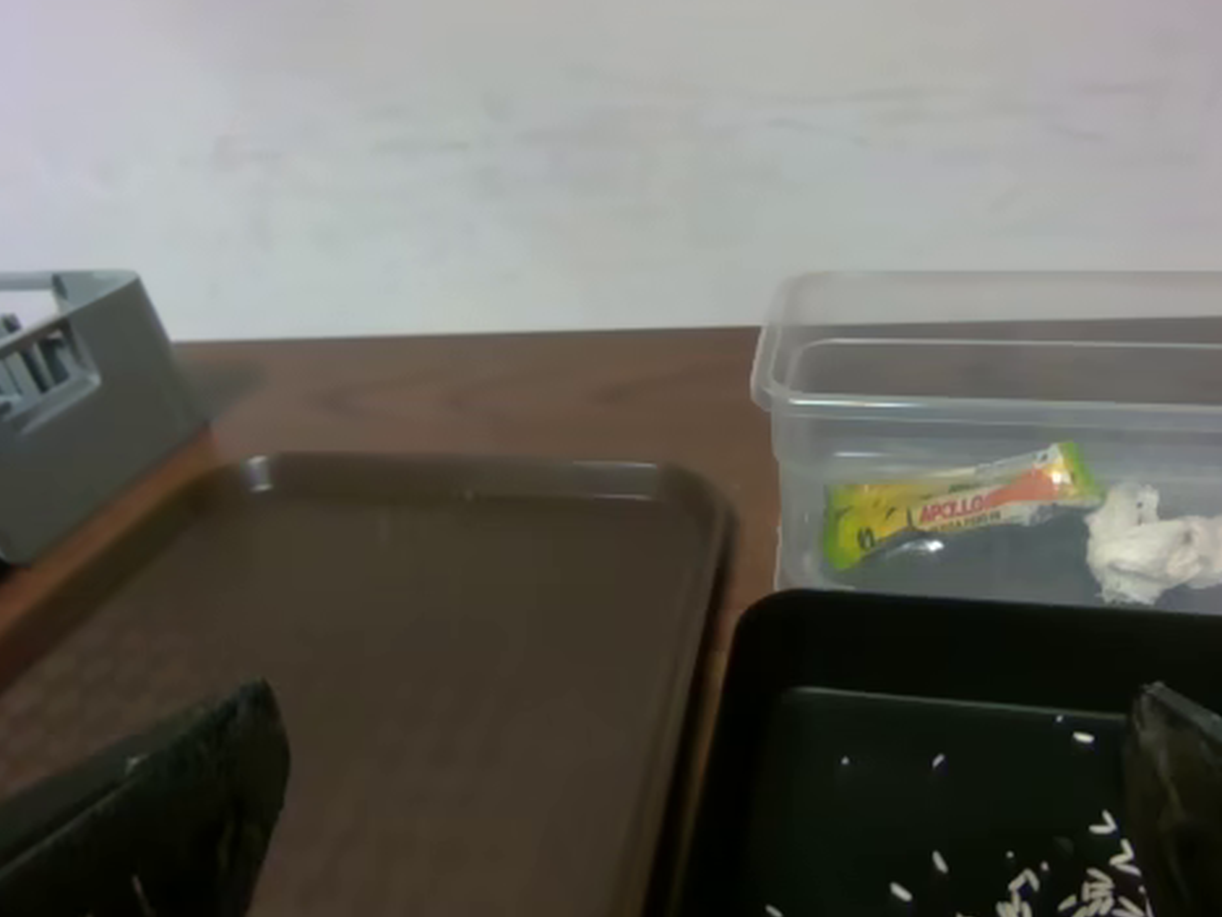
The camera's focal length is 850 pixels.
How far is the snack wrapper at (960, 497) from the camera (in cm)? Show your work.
Real size ≈ 11.1 cm
Endpoints: (824, 531), (1085, 466)
Size in the image = √((1085 - 824)² + (531 - 466)²) = 269 px
Distance from the camera = focal length × real size / size in the image = 850 × 11.1 / 269 = 35.1 cm
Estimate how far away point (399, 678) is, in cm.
33.9
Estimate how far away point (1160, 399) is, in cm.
39.0
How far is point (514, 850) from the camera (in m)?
0.270
